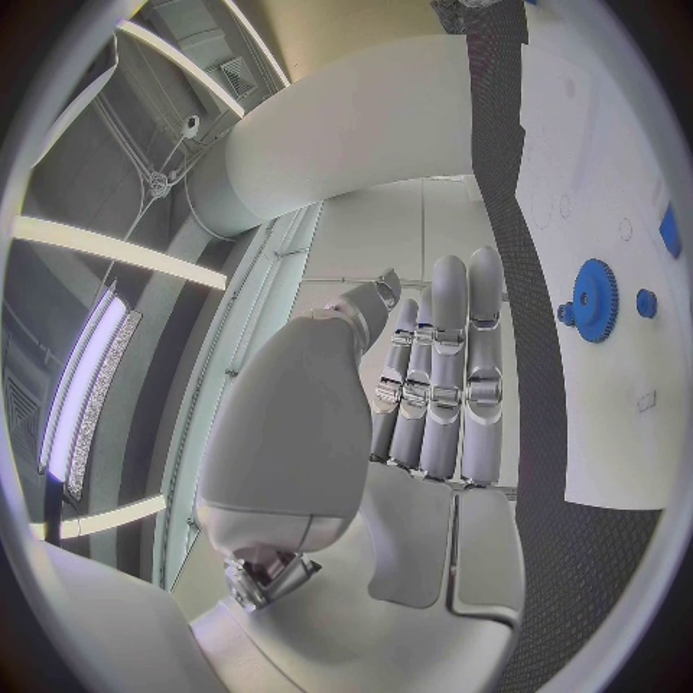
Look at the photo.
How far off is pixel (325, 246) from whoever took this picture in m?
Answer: approximately 1.50m
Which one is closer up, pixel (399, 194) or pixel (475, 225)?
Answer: pixel (475, 225)
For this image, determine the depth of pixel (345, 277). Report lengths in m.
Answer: approximately 1.30m
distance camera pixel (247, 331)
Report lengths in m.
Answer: approximately 1.68m
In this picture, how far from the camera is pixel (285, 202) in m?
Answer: approximately 1.40m
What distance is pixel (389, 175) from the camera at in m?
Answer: approximately 1.11m
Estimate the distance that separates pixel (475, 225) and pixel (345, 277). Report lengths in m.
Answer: approximately 0.99m
